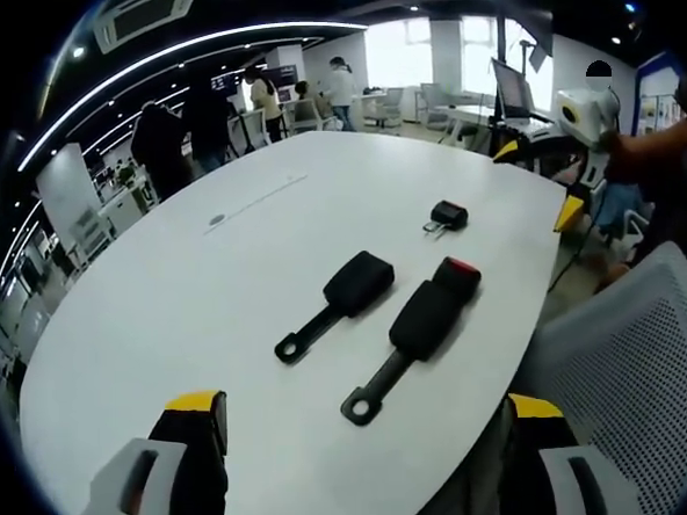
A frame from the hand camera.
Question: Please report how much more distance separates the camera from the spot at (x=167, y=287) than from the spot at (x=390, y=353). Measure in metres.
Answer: 0.132 m

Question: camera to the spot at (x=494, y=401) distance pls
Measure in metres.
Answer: 0.163 m

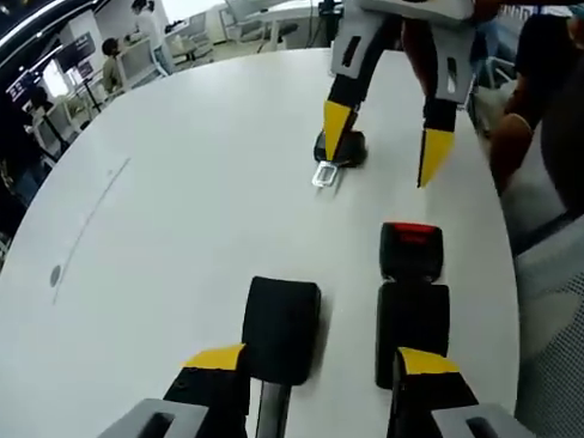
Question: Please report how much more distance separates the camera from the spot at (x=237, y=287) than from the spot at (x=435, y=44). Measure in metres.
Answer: 0.087 m

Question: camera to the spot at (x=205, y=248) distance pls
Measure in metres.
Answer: 0.243 m

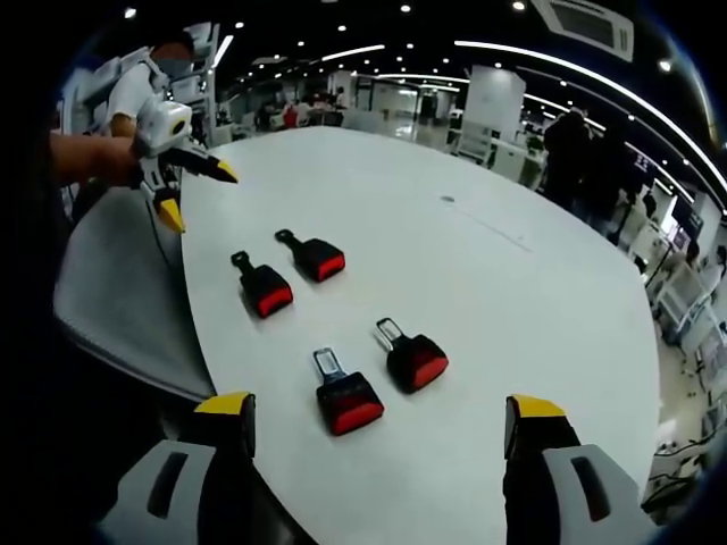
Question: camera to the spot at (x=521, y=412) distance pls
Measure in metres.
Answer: 0.078 m

